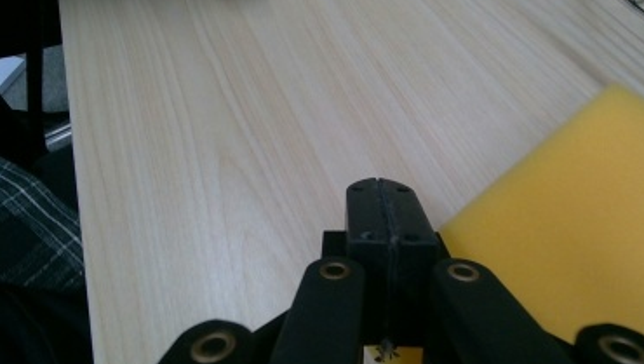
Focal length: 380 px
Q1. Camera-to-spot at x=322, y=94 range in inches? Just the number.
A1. 6.9

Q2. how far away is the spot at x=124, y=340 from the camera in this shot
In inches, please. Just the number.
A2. 5.7

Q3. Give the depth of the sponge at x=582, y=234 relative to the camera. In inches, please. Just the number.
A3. 4.0

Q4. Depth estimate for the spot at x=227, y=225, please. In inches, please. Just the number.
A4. 6.1

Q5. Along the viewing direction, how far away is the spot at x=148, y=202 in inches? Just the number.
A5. 6.7

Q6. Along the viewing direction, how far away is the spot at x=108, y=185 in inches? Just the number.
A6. 7.1

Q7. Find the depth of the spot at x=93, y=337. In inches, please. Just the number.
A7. 5.8

